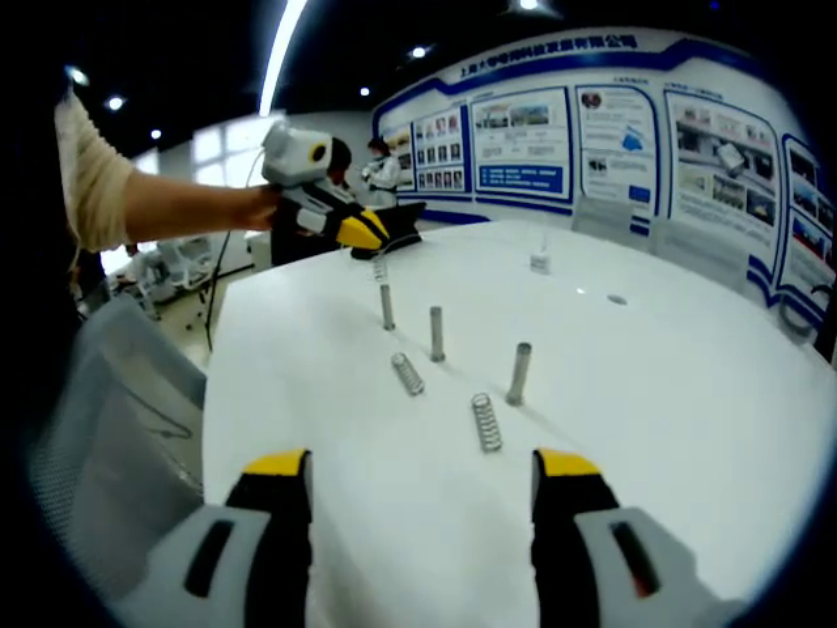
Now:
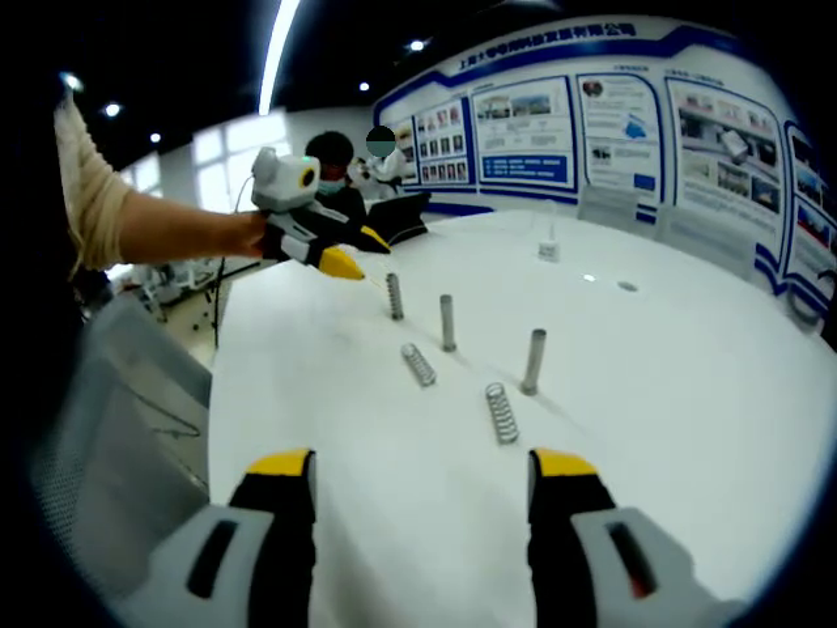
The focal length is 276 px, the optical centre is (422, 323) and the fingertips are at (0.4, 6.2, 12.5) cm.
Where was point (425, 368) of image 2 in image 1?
[414, 378]
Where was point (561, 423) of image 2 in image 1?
[547, 432]
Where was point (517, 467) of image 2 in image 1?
[503, 474]
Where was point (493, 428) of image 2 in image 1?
[478, 437]
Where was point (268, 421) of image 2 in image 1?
[263, 423]
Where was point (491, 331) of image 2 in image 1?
[479, 342]
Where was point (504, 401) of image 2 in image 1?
[489, 411]
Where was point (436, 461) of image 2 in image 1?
[423, 467]
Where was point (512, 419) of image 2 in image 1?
[496, 428]
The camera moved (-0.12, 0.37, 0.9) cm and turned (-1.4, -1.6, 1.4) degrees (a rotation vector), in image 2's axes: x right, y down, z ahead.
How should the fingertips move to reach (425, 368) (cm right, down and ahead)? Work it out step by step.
In image 1: (414, 378)
Lens distortion: small
Corrected for the turn = (414, 378) rotated by (1.4, 1.6, -1.4) degrees = (423, 371)
Disparity in y = 371 − 368 = 3 px, too small to triangulate
Estimated depth ≈ 24.2 cm
Right of the camera = (x − centre x) × depth / focal length = (425 − 422) × 24.2 / 276 = 0.3 cm
Down from the camera = (y − centre y) × depth / focal length = (368 − 323) × 24.2 / 276 = 3.9 cm
From the fingertips = (right, down, depth) − fingertips = (0.3, 3.9, 24.2) − (0.4, 6.2, 12.5) = (-0.1, -2.3, 11.7) cm
Between the fingers? no
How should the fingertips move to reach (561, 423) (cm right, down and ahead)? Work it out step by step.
In image 1: (547, 432)
Lens distortion: too large to triangulate
Estimated depth ≈ 18.1 cm
Right of the camera ≈ 10.6 cm
Down from the camera ≈ 7.6 cm
From the fingertips = (right, down, depth) − fingertips = (10.6, 7.6, 18.1) − (0.4, 6.2, 12.5) = (10.2, 1.4, 5.6) cm
Between the fingers? no
